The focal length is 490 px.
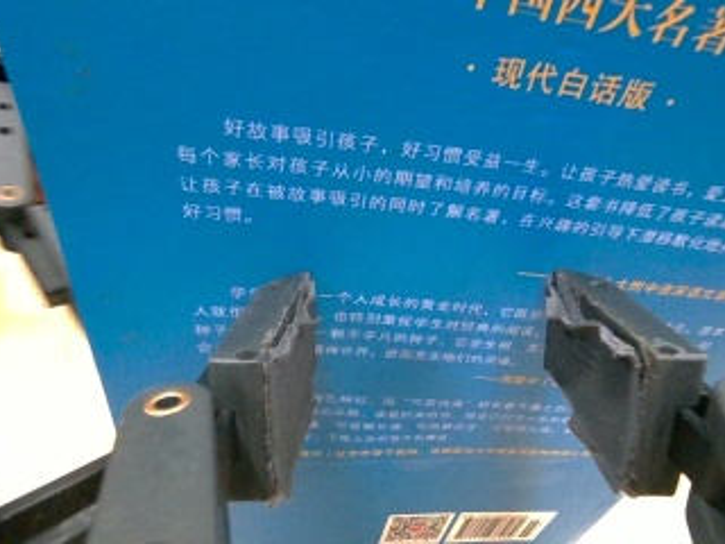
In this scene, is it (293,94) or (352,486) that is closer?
(293,94)

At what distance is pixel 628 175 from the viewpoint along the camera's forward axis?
83 mm

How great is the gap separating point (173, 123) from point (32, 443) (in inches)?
8.16

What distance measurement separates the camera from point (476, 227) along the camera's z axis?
0.09 m

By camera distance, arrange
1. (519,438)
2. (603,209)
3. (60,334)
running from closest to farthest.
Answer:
(603,209), (519,438), (60,334)

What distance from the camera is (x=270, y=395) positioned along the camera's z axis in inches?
2.76

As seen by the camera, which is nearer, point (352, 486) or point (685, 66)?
point (685, 66)

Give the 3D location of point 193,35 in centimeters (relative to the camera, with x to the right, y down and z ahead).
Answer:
(-2.7, -3.7, 7.9)

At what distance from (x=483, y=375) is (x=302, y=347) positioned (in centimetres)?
6.3

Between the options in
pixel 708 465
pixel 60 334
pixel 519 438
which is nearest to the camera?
pixel 708 465

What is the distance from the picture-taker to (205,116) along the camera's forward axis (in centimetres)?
9.4

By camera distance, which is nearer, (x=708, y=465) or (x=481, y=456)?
(x=708, y=465)

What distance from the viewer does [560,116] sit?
0.08 meters

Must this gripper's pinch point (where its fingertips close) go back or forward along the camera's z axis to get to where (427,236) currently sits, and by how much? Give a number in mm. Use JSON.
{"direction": "back", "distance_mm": 21}

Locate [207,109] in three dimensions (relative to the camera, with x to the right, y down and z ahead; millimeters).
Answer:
(-29, -30, 93)

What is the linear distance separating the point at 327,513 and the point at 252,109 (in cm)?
15.8

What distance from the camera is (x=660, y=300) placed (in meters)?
0.10

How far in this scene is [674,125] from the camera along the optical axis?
7.8 centimetres

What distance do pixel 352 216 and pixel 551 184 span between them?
3.5 centimetres

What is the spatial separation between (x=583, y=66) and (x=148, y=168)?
0.07 meters

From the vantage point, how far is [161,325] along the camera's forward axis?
0.344ft

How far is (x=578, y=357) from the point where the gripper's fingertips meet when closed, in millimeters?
36

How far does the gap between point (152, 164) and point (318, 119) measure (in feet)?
0.11

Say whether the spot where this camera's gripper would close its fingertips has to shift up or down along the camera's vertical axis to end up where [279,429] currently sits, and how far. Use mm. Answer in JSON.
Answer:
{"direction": "down", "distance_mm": 17}

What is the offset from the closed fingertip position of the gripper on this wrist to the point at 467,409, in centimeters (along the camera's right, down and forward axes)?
(1.6, 3.4, 3.1)

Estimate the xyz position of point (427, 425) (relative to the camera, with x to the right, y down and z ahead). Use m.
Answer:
(0.020, 0.047, 0.149)

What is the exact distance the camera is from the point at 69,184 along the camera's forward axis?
0.273ft
